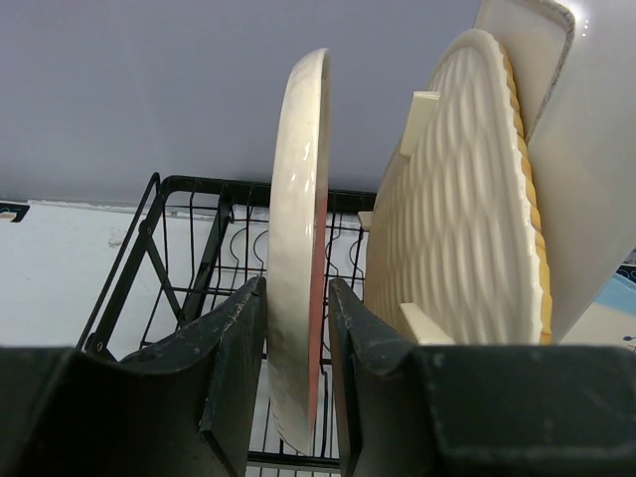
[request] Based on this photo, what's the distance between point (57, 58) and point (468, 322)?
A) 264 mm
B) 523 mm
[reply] B) 523 mm
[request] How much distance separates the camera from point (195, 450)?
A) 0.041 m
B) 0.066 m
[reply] B) 0.066 m
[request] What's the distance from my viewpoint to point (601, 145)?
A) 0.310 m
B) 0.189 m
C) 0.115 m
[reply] C) 0.115 m
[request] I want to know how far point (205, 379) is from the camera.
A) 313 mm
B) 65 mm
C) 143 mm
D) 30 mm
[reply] B) 65 mm
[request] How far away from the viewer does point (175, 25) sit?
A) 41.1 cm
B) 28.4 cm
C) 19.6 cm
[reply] A) 41.1 cm
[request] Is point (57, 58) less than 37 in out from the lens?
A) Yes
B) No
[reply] A) Yes
